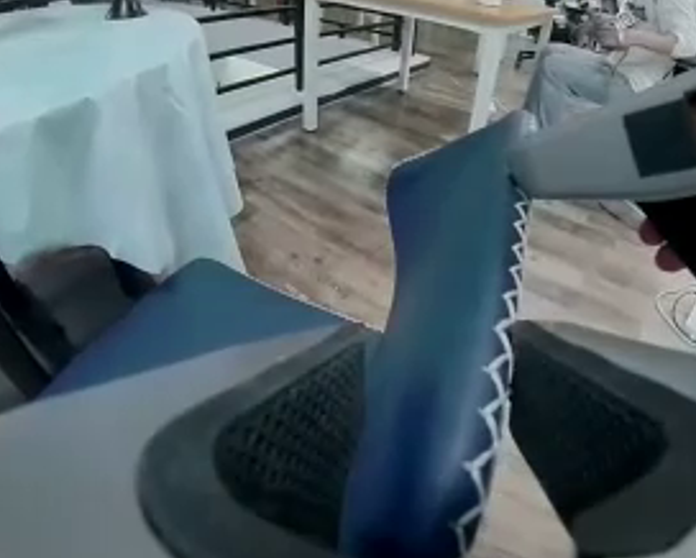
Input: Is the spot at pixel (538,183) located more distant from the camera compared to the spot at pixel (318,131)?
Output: no
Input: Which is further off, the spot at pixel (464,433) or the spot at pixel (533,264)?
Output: spot at pixel (533,264)
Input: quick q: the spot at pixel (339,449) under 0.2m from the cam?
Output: yes
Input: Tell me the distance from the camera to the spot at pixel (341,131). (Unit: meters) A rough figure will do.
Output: 1.9
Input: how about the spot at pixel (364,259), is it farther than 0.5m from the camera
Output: yes
